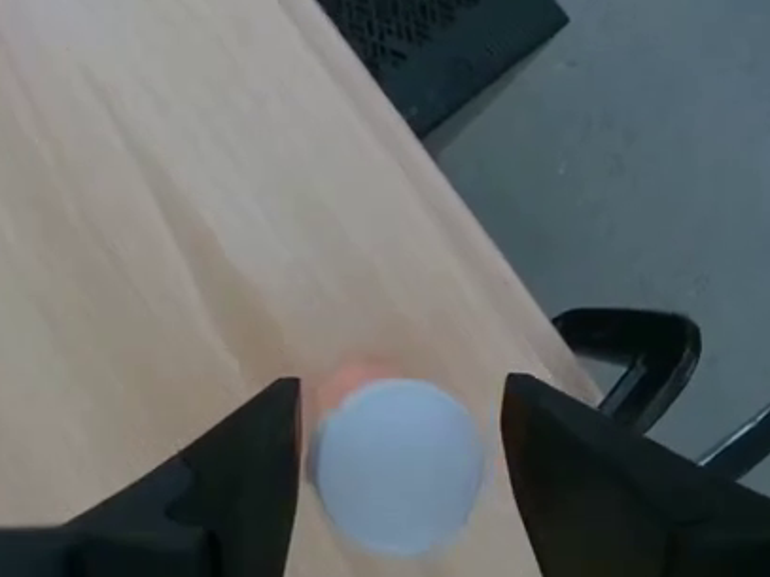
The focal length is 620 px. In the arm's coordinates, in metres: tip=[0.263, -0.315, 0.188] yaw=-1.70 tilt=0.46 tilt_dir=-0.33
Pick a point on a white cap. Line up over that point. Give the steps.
White cap: at (330, 475)
Spot straight below the gripper: (405, 405)
Error right in the picture: about -0.015 m
Error up in the picture: about -0.009 m
Picture right, in the arm's axes = (cos(yaw), sin(yaw)) = (cos(-1.70), sin(-1.70)) = (-0.129, -0.992)
Picture up, in the arm's axes = (-sin(yaw), cos(yaw)) = (0.992, -0.129)
Move = error right * picture right + error up * picture up = -0.015 * (-0.129, -0.992) + (-0.009) * (0.992, -0.129) = (-0.007, 0.016) m
New position = tip + move = (0.263, -0.315) + (-0.007, 0.016) = (0.256, -0.299) m
Length of the move = sqrt((-0.007)^2 + 0.016^2) = 0.017 m
Lined up before the move (within 0.02 m)? 0.017 < 0.02, so yes
